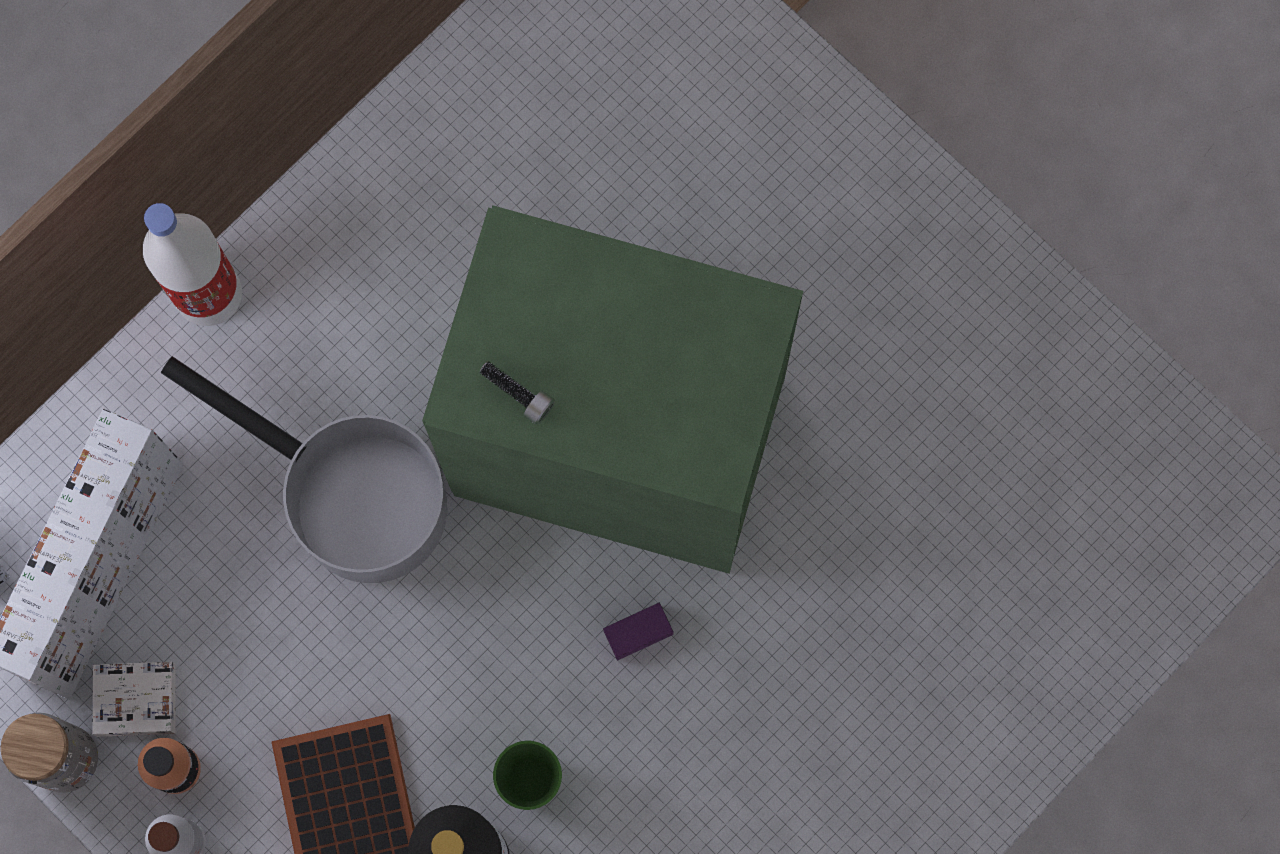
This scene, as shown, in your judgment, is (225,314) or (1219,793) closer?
(225,314)

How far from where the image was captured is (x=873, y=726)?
2894mm

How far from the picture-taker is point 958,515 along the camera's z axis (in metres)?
2.94

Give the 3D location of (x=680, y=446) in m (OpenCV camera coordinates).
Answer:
(0.039, 0.019, 2.567)

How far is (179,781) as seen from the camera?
110.65 inches

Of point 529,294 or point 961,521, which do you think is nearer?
point 529,294

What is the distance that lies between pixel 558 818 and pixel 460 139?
767mm

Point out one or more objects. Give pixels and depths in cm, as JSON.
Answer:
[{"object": "bottle", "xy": [174, 836], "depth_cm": 275.6}]

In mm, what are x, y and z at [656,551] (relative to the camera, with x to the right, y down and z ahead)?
(18, 135, 2922)

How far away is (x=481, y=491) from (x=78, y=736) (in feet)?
1.61

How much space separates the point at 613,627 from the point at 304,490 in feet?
1.23

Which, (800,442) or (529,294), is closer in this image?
(529,294)

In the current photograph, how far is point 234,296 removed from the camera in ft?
9.71

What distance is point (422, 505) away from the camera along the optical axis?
9.652 ft

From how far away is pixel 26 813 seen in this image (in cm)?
348.7

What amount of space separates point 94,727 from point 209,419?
0.36m

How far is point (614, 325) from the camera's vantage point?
2591mm

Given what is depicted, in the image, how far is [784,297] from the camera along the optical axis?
102.21 inches
